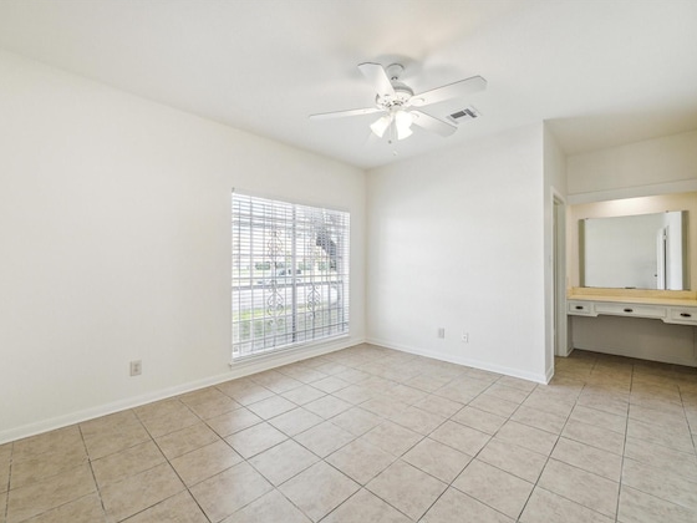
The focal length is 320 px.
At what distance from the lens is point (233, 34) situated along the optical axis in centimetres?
205

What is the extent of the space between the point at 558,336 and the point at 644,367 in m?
0.87

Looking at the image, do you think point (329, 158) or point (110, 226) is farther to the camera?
point (329, 158)

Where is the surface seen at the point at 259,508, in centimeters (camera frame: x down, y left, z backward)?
(126, 45, -164)

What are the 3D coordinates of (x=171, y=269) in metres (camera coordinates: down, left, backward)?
(0.08, 1.66, -3.01)

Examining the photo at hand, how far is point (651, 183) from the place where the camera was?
371cm

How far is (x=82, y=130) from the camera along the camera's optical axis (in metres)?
2.55

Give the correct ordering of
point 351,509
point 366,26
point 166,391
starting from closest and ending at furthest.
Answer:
point 351,509, point 366,26, point 166,391

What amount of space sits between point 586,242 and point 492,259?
182cm

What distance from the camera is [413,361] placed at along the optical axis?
13.1 feet

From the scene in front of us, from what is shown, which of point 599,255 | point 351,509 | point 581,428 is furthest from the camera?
point 599,255

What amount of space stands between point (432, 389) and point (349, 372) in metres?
0.94

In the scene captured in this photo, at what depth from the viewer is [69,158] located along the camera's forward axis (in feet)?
8.15

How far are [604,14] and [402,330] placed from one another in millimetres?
3654

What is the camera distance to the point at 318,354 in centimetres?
428

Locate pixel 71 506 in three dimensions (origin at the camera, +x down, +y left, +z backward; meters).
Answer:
(1.26, 1.43, -1.66)

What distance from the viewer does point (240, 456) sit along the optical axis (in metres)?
2.08

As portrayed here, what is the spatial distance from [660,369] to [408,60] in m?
4.32

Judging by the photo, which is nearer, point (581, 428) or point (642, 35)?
point (642, 35)

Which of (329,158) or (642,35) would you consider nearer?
(642,35)

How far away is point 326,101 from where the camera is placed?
2.85m

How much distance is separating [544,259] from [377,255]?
7.27 ft

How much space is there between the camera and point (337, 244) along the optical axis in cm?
461
